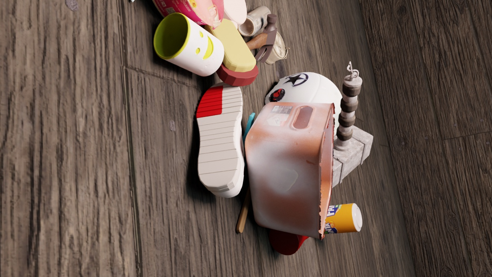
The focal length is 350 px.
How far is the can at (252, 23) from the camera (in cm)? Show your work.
Opposite edges: (240, 33), (269, 9)
True size across the line of sight ≈ 10.1 cm
Size in the image = √((269 − 240)² + (33 − 9)²) = 38 px
Distance from the camera = focal length × true size ÷ size in the image = 350 × 10.1 ÷ 38 = 93.0 cm
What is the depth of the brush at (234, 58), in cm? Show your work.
Opposite edges: (223, 18), (242, 86)
True size across the line of sight ≈ 14.2 cm
Size in the image = √((242 − 223)² + (86 − 18)²) = 71 px
Distance from the camera = focal length × true size ÷ size in the image = 350 × 14.2 ÷ 71 = 70.0 cm
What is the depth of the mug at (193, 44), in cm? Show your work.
Opposite edges: (157, 26), (219, 68)
True size across the line of sight ≈ 13.6 cm
Size in the image = √((219 − 157)² + (68 − 26)²) = 75 px
Distance from the camera = focal length × true size ÷ size in the image = 350 × 13.6 ÷ 75 = 63.5 cm
